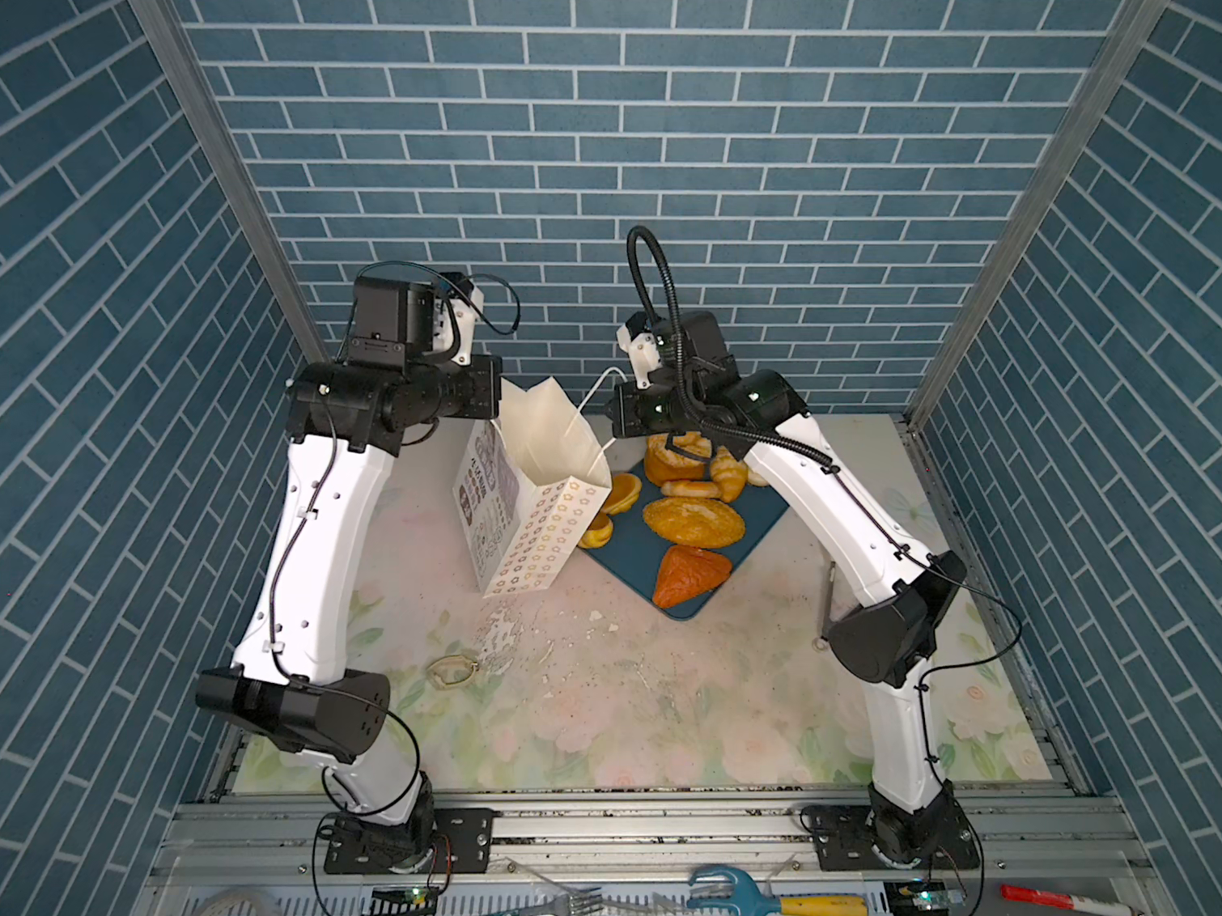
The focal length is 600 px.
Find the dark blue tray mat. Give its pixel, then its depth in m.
(666, 549), 1.016 m
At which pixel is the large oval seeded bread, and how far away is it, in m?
(669, 519), 1.018 m
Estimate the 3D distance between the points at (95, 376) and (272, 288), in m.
0.42
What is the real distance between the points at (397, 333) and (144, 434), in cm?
45.6
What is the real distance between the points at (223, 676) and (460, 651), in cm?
52.4
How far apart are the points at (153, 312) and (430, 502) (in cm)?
50.7
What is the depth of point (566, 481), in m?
0.76
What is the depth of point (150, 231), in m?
0.76
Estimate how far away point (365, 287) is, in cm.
49.5
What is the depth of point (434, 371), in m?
0.57
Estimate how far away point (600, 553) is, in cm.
101.5
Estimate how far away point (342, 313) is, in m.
1.10
